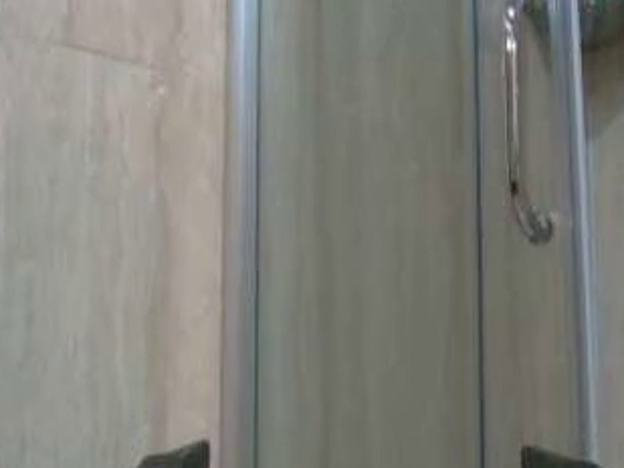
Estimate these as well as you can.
Question: how about the spot at pixel (487, 424), is it farther than 10 in from the camera
Format: JSON
Answer: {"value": true}

Question: Tell me the distance from the camera to the spot at pixel (184, 164). In inches, please. Format: JSON
Answer: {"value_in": 30.3}

Question: How far away does the spot at pixel (265, 428) sit from the point where this was shot (inches)? Format: JSON
Answer: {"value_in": 29.6}

Question: Judging by depth only, is the spot at pixel (27, 103) nearer to the viewer than the spot at pixel (269, 115)? Format: JSON
Answer: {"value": true}

Question: please estimate depth for the spot at pixel (71, 267)
In inches, please. Format: JSON
Answer: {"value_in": 27.2}

